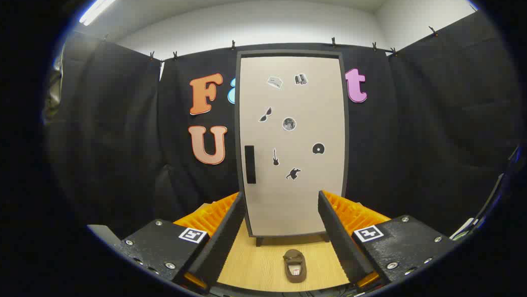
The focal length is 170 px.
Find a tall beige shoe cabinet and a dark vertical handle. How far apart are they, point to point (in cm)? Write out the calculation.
Tall beige shoe cabinet: at (292, 144), depth ≈ 51.0 cm
Dark vertical handle: at (250, 164), depth ≈ 50.0 cm
Difference across the image ≈ 15.1 cm
Depth difference = 51.0 - 50.0 = 1.0 cm
Straight-line distance = √(difference across the image² + depth difference²) = √(15.1² + 1.0²) = 15.1 cm
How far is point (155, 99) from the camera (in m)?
1.028
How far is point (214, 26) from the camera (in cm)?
117.2
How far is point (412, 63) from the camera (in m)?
0.858
